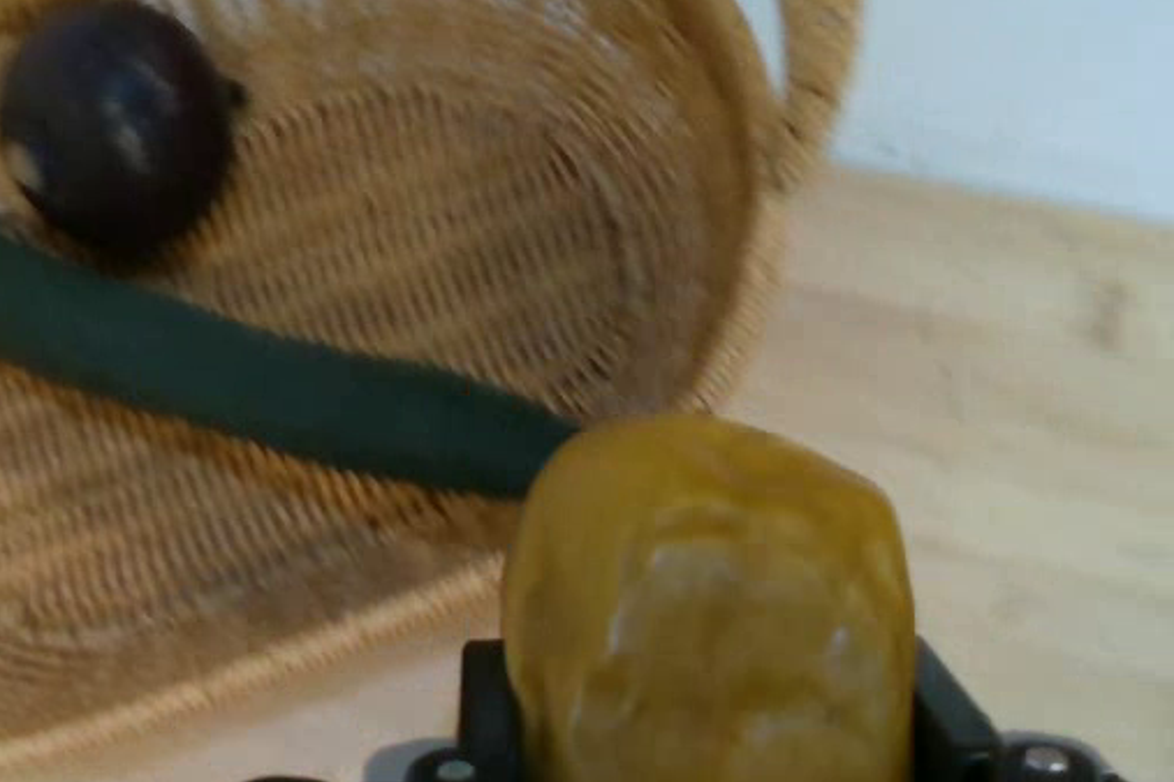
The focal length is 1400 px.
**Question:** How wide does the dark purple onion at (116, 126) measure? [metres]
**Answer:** Approximately 0.08 metres.

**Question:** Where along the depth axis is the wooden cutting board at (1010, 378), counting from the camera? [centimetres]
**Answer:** Roughly 42 centimetres.

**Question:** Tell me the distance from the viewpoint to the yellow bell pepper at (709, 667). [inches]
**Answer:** It's 6 inches away.

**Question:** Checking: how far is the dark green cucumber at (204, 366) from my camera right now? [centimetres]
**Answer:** 41 centimetres.

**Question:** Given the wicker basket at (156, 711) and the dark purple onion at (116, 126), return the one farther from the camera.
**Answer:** My answer is the dark purple onion.

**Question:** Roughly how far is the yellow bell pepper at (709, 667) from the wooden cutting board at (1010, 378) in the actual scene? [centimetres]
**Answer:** About 31 centimetres.

